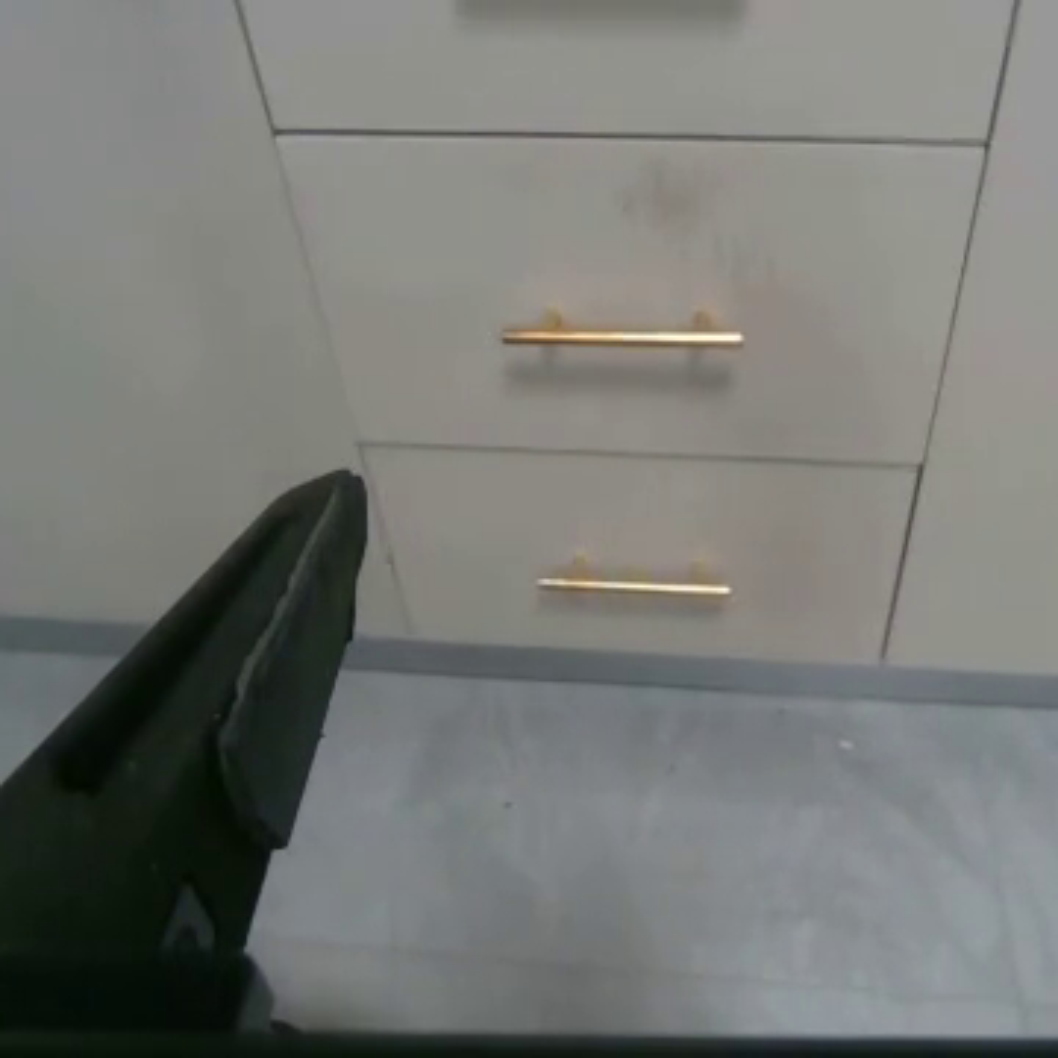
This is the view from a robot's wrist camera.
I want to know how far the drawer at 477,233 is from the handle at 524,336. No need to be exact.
I'd say 7 cm.
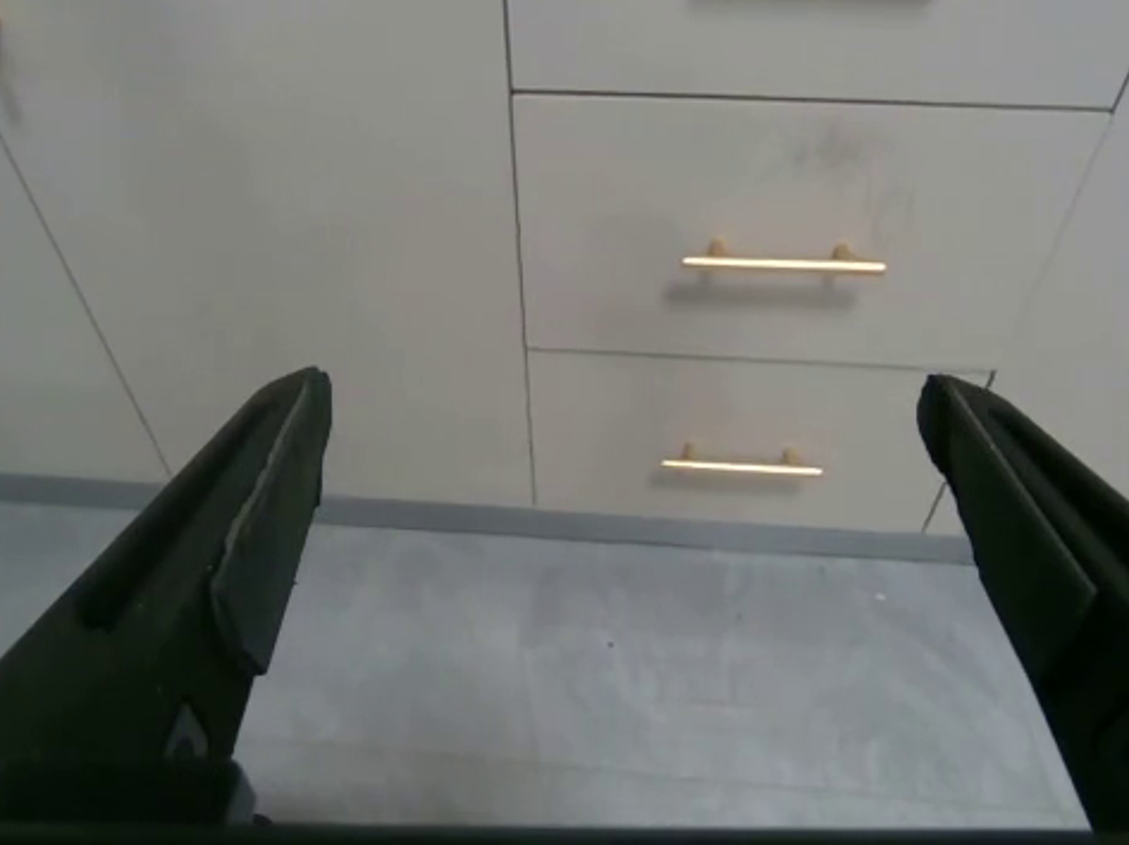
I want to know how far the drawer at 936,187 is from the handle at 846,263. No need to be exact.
I'd say 8 cm.
